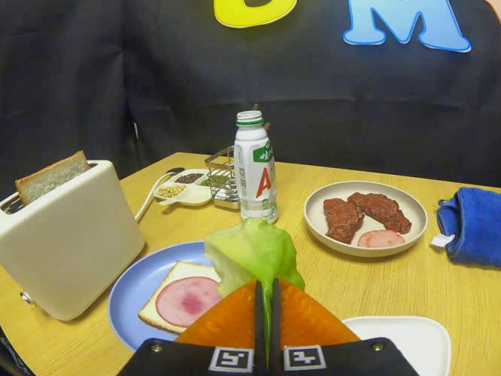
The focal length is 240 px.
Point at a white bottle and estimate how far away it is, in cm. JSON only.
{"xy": [255, 169], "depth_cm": 35.1}
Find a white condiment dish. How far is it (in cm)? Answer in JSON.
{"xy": [183, 190], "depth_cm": 49.8}
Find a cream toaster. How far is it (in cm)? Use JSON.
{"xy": [66, 244], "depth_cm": 19.5}
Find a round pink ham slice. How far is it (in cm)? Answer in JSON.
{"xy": [187, 300], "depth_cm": 22.1}
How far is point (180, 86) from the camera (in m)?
0.705
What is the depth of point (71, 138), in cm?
63.9
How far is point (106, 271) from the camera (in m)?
0.247
